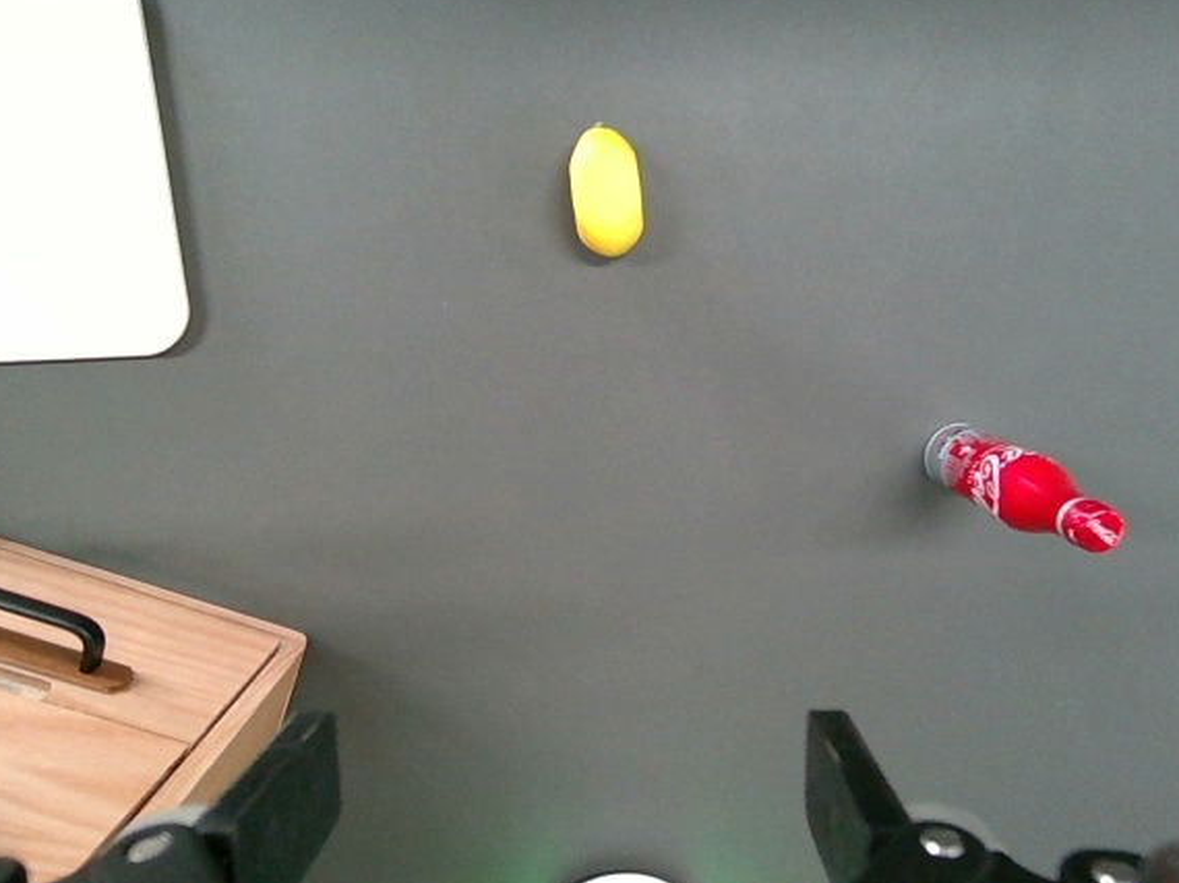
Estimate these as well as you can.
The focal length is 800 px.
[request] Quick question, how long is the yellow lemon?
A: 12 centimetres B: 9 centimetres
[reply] B
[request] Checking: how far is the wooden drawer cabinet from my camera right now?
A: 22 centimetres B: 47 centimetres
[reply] B
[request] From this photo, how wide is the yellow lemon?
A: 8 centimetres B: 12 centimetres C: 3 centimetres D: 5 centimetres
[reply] D
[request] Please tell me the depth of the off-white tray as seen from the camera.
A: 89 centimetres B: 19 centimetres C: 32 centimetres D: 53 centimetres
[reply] D
